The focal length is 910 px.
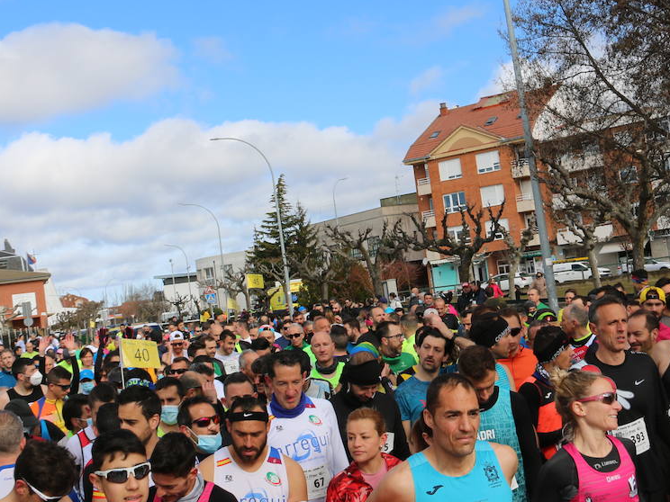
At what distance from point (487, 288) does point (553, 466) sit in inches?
953

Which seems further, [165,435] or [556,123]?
[556,123]

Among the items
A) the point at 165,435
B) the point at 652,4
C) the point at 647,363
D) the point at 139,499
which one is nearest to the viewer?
the point at 139,499

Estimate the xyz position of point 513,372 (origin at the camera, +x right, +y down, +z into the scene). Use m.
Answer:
(1.39, 0.95, 7.09)

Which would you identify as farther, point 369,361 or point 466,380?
point 369,361

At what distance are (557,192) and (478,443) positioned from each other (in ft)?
83.6

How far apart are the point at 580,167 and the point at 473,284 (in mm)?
6935

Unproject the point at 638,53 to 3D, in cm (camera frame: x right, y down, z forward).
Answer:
(733, -478, 2201)

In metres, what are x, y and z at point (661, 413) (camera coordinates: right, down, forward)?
(2.13, 1.06, 5.95)

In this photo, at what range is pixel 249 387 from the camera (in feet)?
24.1

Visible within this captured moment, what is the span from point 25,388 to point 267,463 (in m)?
6.34

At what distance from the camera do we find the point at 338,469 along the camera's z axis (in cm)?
613

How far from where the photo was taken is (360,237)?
41.8 meters

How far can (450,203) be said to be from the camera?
2882 inches

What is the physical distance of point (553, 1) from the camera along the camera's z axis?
25.0 m

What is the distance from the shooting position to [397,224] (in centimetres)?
4606

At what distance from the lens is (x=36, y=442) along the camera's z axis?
454cm

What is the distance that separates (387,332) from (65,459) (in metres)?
4.89

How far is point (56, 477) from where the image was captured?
448 cm

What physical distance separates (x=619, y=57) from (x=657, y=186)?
27.3ft

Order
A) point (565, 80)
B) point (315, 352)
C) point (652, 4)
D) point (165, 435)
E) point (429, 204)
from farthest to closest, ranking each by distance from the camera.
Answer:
point (429, 204)
point (565, 80)
point (652, 4)
point (315, 352)
point (165, 435)

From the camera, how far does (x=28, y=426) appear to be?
8392mm

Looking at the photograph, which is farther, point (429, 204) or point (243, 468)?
point (429, 204)
